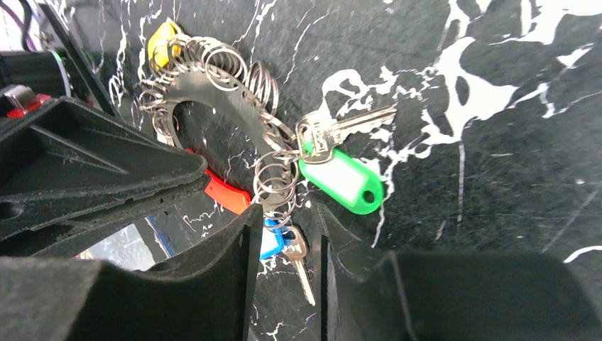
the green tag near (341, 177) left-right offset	Right 2.6 centimetres
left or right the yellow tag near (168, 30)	Left
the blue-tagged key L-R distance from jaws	Left 1.0 centimetres
